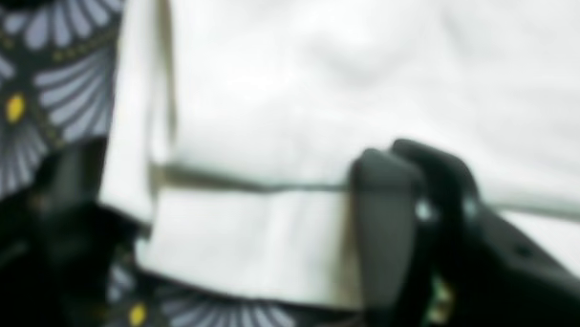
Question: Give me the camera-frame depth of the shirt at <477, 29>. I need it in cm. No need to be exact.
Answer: 12 cm

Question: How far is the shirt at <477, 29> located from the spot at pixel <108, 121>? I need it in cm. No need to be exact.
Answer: 8 cm

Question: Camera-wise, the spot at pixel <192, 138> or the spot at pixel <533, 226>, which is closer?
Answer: The spot at pixel <192, 138>

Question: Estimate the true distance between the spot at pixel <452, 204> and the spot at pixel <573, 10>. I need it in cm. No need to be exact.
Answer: 7 cm

